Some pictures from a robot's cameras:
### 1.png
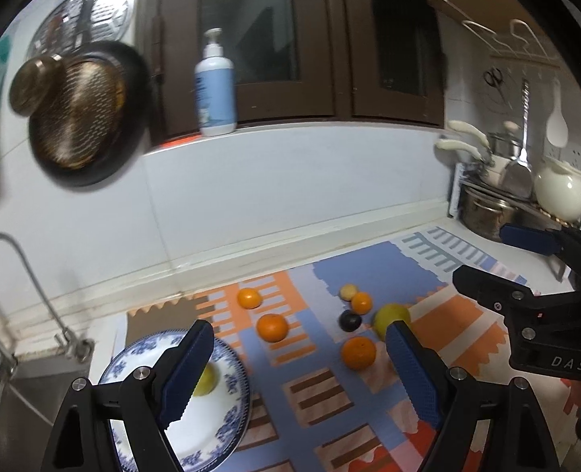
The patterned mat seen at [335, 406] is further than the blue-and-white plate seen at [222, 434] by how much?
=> Roughly 3.3 cm
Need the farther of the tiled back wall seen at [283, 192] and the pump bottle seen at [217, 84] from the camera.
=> The tiled back wall
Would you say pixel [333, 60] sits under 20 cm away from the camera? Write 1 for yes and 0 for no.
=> 0
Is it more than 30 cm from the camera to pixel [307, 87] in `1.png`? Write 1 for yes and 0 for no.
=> 1
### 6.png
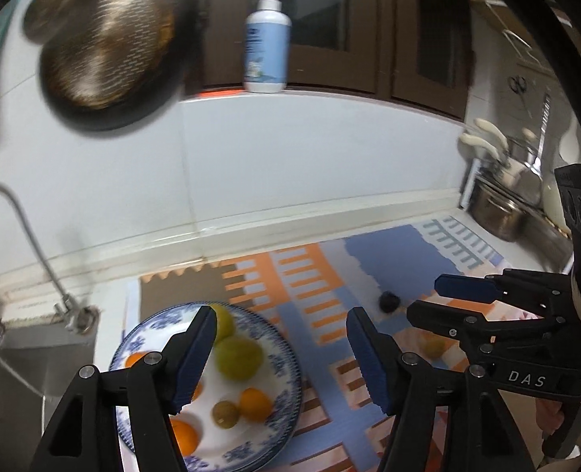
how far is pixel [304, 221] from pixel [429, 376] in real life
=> Roughly 37.2 cm
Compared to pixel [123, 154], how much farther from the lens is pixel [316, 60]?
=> Roughly 9.1 cm
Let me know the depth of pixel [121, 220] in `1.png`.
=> Roughly 33.2 cm
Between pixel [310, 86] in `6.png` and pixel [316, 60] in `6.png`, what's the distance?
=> Roughly 5.2 cm
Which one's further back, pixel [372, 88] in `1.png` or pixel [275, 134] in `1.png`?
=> Pixel [372, 88] in `1.png`
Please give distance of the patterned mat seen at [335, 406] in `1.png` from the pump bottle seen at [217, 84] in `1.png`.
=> Roughly 45.3 cm
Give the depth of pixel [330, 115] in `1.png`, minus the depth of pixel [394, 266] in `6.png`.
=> 8.4 cm
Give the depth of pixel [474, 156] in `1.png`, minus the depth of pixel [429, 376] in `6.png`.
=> 41.8 cm
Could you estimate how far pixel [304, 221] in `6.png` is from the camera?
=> Roughly 42.5 cm
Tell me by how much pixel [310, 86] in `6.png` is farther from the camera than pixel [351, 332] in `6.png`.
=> Roughly 27.0 cm
